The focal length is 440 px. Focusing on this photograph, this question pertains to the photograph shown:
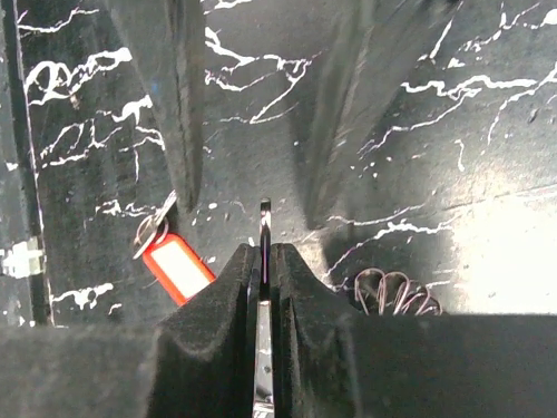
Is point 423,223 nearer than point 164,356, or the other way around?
point 164,356

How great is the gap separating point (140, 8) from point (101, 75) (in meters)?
0.177

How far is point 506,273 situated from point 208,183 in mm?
142

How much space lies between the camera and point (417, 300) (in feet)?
0.617

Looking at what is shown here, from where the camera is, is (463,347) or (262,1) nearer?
(463,347)

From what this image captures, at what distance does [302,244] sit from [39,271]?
164 mm

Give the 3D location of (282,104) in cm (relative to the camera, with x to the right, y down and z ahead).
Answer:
(0.2, -5.1, 21.4)

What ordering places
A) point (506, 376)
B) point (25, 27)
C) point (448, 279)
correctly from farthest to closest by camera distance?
point (25, 27) → point (448, 279) → point (506, 376)

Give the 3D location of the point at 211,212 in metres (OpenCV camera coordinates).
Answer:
(-0.034, 0.002, 0.222)

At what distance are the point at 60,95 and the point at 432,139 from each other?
0.703 feet

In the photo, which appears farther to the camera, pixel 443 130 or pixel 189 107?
pixel 443 130

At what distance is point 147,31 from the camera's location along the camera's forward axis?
98mm

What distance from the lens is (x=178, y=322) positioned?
0.272 ft

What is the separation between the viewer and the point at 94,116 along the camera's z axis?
0.824ft

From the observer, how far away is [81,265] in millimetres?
247

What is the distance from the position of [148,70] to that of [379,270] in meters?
0.131

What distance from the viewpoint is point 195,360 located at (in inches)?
1.68

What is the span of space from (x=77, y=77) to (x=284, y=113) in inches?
5.29

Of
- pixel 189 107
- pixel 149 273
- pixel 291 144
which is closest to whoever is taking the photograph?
pixel 189 107

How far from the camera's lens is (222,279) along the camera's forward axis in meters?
0.111

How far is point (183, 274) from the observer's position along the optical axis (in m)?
0.212

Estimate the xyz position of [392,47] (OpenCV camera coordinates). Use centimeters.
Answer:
(2.6, -3.7, 9.9)

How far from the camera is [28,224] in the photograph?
265 mm
